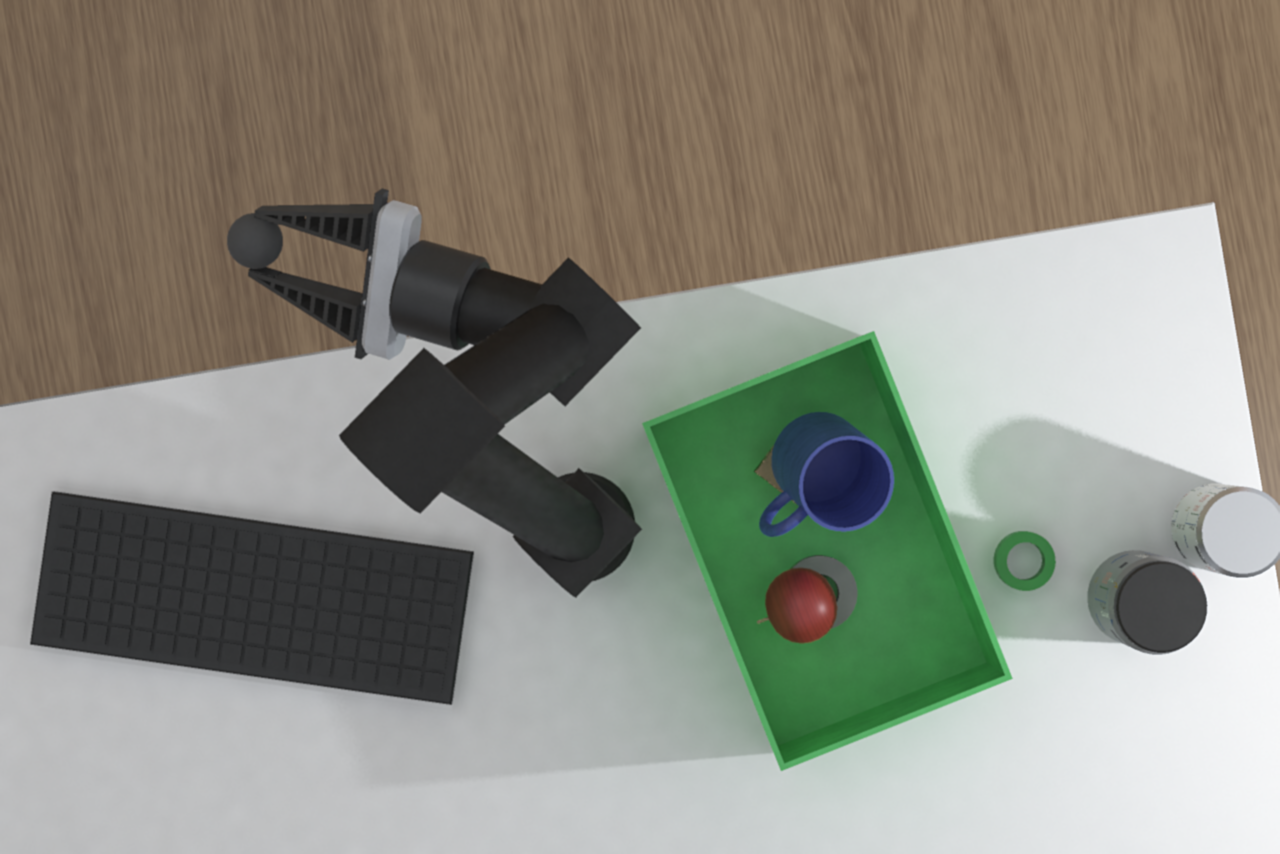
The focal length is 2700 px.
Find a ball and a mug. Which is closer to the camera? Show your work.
Ball: at (254, 242), depth ≈ 190.6 cm
Mug: at (827, 475), depth ≈ 224.3 cm
Comparison: 190.6 < 224.3
Closer: ball
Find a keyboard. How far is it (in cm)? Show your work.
Location: (252, 597)
Endpoints: (41, 567), (462, 628)
Size in the image = sqrt((462 - 41)^2 + (628 - 567)^2) = 425 px
Real size ≈ 35.7 cm
Distance = focal length * real size / size in the image = 2700 * 35.7 / 425 = 226.8 cm
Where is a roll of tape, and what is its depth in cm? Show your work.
Location: (1043, 570)
Endpoints: (1003, 539), (1046, 582)
Size in the image = sqrt((1046 - 1003)^2 + (582 - 539)^2) = 61 px
Real size ≈ 5.2 cm
Distance = focal length * real size / size in the image = 2700 * 5.2 / 61 = 230.2 cm
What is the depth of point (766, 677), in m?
2.281
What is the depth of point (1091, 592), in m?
2.258
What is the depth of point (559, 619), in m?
2.284
